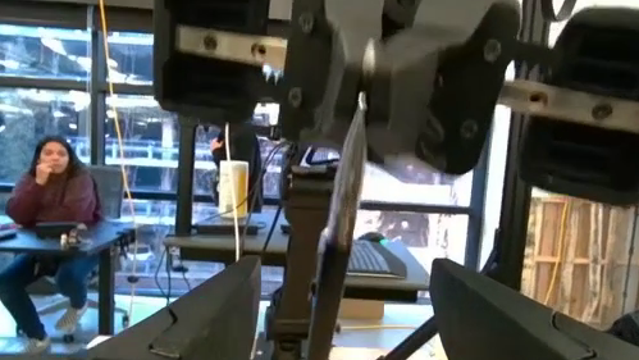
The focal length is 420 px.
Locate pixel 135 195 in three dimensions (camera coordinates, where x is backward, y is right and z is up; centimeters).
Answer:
(-329.2, -149.2, -12.5)

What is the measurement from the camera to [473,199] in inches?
143.50

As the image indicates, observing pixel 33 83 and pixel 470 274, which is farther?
pixel 33 83

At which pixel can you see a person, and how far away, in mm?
(45, 205), 2169 mm

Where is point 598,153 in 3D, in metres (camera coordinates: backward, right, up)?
(-0.157, 0.104, 0.010)

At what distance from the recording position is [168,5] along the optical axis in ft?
0.517

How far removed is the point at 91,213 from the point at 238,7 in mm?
2461

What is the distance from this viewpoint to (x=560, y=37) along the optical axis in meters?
0.149

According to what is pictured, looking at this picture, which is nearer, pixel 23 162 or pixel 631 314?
pixel 631 314

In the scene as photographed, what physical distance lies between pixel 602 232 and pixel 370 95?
4.206 metres

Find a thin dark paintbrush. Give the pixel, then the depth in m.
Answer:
[328,263], 0.096 m

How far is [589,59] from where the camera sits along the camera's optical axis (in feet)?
0.485

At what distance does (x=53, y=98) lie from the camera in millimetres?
3161

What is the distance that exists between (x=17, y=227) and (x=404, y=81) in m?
2.453

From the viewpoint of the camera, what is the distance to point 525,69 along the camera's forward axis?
0.155m

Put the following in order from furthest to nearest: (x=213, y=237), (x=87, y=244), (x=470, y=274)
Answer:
1. (x=87, y=244)
2. (x=213, y=237)
3. (x=470, y=274)

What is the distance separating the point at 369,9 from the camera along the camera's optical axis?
0.419 feet

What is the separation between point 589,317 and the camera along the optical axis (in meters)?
3.606

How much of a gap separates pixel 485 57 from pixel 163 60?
11.7 centimetres
